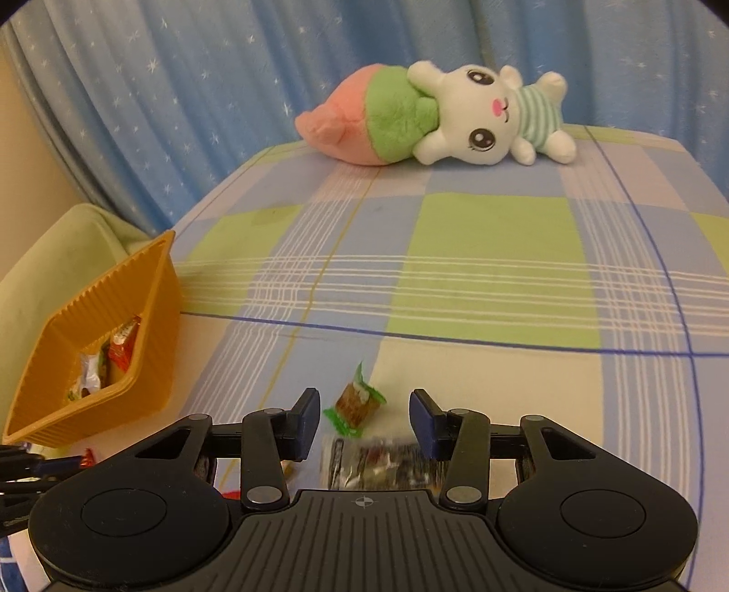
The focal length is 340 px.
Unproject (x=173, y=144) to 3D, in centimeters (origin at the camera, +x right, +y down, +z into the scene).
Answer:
(-51.5, -46.8, 74.3)

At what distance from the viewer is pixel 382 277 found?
273mm

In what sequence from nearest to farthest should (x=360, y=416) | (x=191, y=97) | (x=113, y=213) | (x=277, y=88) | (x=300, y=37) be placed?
(x=360, y=416) → (x=300, y=37) → (x=277, y=88) → (x=191, y=97) → (x=113, y=213)

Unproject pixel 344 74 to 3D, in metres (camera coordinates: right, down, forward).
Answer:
(-0.035, -0.460, 0.532)

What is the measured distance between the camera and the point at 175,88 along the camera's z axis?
60.3 centimetres

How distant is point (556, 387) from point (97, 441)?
391mm

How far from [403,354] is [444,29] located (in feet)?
1.586

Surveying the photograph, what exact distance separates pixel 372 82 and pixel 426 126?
0.082 m

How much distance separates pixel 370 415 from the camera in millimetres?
194

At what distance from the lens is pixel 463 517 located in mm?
51

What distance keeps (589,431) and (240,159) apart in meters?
0.884

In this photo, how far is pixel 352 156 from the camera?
15.44 inches

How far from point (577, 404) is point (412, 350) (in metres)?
0.111

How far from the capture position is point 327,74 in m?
0.531

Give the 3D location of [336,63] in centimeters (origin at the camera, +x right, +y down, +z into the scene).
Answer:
(-4.9, -47.6, 51.5)

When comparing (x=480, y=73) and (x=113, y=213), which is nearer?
(x=480, y=73)

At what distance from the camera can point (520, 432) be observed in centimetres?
8.2

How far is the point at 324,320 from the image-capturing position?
0.856ft

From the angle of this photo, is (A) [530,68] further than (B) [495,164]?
Yes

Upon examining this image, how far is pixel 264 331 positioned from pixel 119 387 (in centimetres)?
12.7

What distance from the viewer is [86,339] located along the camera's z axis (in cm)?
35.6

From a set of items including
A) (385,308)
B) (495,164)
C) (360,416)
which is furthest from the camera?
(495,164)

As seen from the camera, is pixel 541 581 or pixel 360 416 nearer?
pixel 541 581
